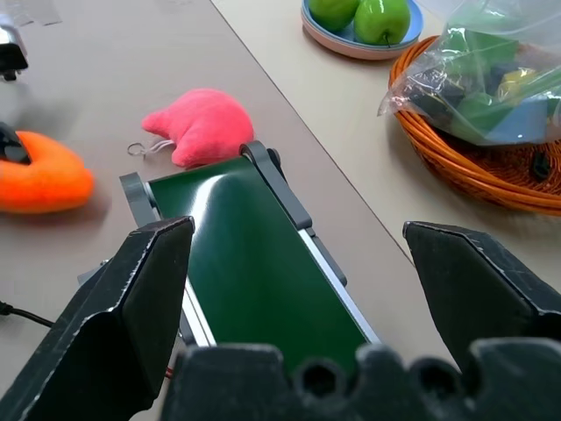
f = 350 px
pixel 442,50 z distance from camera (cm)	33.7
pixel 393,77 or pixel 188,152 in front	pixel 188,152
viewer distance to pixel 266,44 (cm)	49.0
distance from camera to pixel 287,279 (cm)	22.2
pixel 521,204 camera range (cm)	28.2
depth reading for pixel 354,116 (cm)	43.0
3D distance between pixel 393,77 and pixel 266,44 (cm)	19.8
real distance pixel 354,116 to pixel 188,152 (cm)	22.6
